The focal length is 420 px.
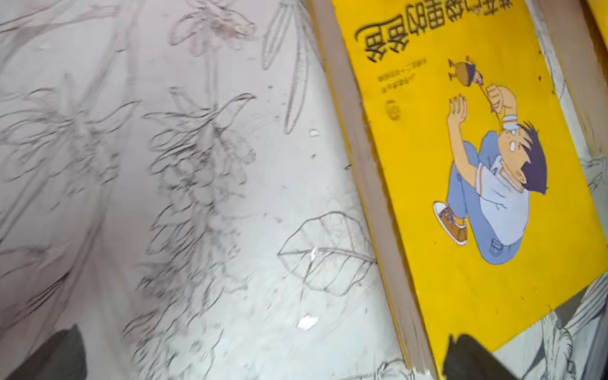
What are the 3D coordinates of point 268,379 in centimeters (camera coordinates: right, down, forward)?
(-1.5, 6.8, 18.0)

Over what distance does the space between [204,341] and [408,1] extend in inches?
6.82

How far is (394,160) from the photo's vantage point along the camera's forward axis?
0.19m

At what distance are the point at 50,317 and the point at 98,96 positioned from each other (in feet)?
0.25

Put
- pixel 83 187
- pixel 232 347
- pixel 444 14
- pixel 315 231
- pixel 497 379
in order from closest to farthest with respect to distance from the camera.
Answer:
pixel 497 379, pixel 83 187, pixel 232 347, pixel 315 231, pixel 444 14

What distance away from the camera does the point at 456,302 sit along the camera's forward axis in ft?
0.66

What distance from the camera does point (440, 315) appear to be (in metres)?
0.20

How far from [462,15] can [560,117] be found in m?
0.09

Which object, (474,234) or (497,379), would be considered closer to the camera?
(497,379)

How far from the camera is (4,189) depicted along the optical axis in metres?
0.14

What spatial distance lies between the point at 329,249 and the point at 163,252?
7.2 cm

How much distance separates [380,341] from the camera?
206mm

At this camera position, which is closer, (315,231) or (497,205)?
(315,231)

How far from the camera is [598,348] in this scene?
27.0 cm

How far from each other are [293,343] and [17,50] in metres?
0.15

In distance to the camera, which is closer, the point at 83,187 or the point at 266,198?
the point at 83,187

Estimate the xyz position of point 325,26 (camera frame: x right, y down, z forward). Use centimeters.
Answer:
(1.0, -7.3, 19.5)

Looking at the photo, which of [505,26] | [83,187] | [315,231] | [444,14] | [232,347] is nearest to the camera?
[83,187]

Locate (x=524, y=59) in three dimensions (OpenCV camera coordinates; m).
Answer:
(0.126, -0.072, 0.251)

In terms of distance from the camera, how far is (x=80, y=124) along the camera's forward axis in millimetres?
152

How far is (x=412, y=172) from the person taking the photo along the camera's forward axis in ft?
0.65

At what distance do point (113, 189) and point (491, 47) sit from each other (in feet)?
0.68

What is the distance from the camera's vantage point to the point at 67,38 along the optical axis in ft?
0.49
